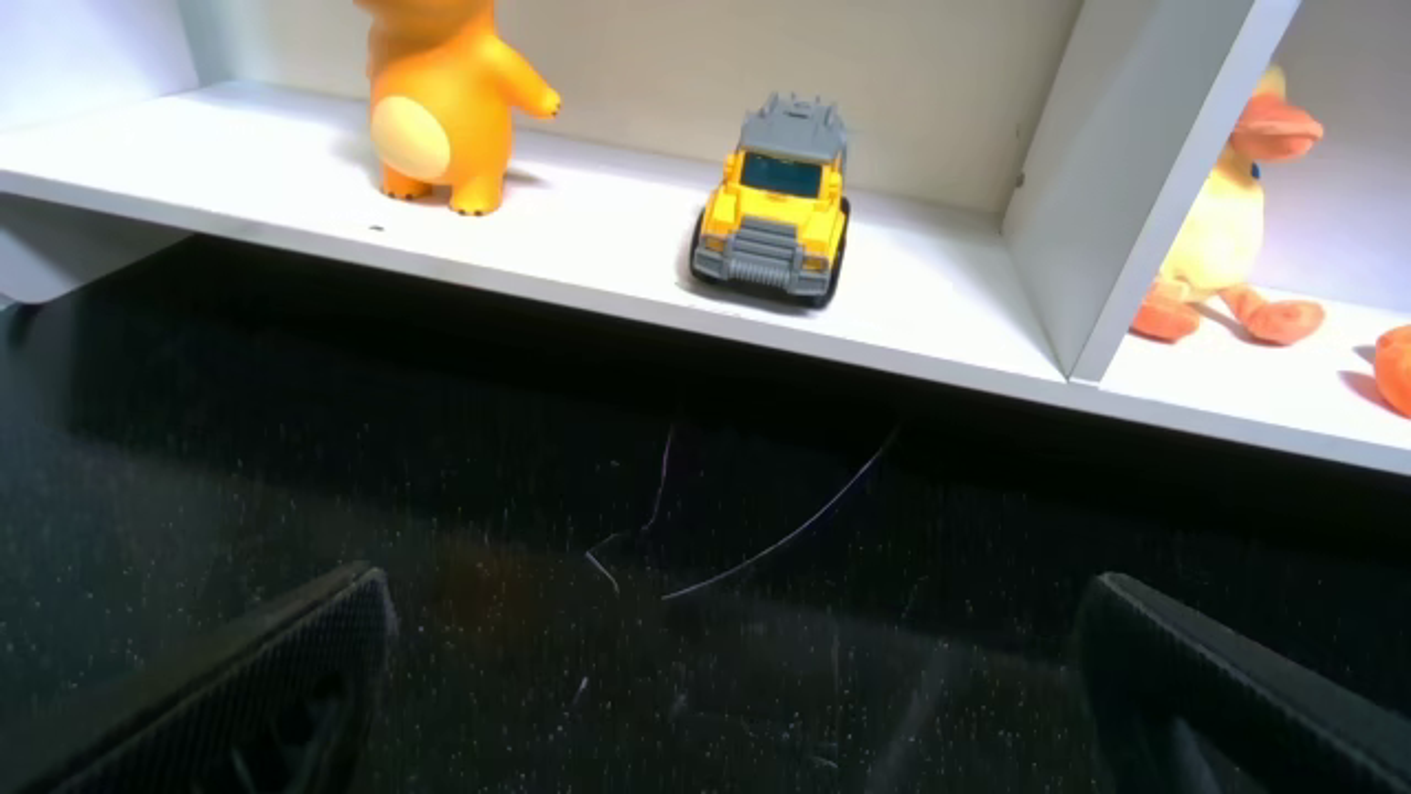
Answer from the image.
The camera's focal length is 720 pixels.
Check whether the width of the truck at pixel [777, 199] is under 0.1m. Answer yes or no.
Yes.

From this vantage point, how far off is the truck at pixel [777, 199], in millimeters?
284mm from the camera.

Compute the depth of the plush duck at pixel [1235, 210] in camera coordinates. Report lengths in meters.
Roughly 0.322m.

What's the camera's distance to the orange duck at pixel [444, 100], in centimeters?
30.8cm.

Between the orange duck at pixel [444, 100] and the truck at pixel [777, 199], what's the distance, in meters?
Close to 0.152m.

